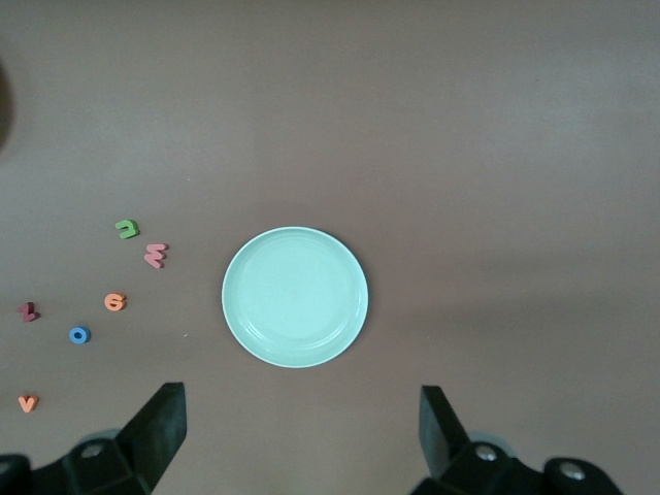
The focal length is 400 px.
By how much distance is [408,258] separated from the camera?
0.554 m

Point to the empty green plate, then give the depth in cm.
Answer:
(296, 298), 56.2 cm

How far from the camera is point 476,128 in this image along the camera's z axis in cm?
52.5

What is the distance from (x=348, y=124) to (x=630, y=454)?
642 millimetres

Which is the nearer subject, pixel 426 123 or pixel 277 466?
pixel 426 123

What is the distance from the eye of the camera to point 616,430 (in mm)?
591

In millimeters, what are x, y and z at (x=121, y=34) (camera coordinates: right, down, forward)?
(-273, -277, 510)

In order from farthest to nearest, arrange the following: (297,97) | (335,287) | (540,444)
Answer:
(540,444) > (335,287) > (297,97)

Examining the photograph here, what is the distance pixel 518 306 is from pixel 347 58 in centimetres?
41.2

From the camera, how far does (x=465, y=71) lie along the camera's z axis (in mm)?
514

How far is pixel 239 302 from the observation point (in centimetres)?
55.8

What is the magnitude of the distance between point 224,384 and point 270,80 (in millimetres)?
432

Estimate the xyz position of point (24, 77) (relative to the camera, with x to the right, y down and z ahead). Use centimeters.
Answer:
(-40.5, -22.5, 52.0)

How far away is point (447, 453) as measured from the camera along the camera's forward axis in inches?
4.50

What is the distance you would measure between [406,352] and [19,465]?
50.1 centimetres

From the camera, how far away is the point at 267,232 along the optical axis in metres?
0.528

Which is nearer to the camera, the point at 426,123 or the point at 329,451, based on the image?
the point at 426,123

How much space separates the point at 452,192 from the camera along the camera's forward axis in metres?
0.539
